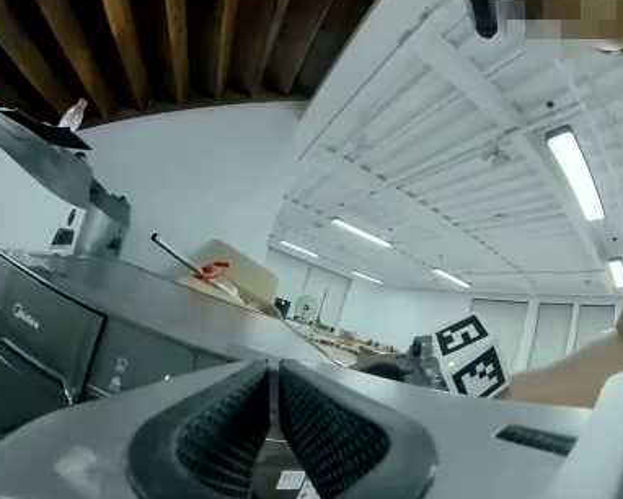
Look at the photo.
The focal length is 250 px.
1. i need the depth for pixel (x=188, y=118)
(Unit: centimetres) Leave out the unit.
149.5
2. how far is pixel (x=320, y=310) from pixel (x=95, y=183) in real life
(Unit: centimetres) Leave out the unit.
522.3
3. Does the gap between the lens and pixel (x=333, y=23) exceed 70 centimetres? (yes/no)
Yes
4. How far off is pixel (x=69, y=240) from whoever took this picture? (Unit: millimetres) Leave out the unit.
514
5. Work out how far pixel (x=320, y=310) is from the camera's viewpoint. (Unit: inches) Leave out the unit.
222.5
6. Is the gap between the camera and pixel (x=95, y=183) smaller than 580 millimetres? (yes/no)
No
